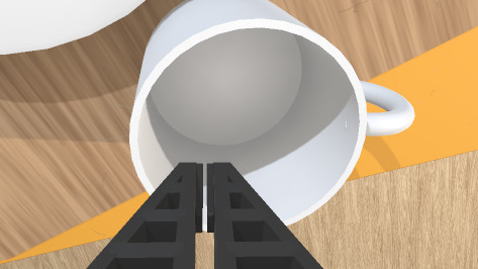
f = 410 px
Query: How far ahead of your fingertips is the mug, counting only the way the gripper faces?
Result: About 11.5 cm
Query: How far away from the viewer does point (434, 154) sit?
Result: About 26.6 cm
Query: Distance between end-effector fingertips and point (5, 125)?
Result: About 16.4 cm
